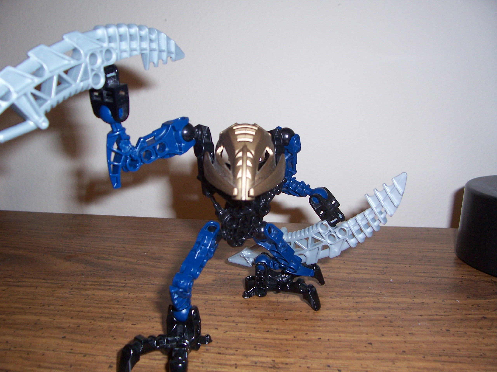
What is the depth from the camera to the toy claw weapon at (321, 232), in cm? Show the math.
Edge pixels: (228, 260), (406, 178)
Physical size parallel to the image plane ≈ 11.9 cm
Apparent size = √((406 − 228)² + (260 − 178)²) = 196 px
Focal length ≈ 490 px
Distance from the camera = focal length × physical size ÷ apparent size = 490 × 11.9 ÷ 196 = 29.8 cm
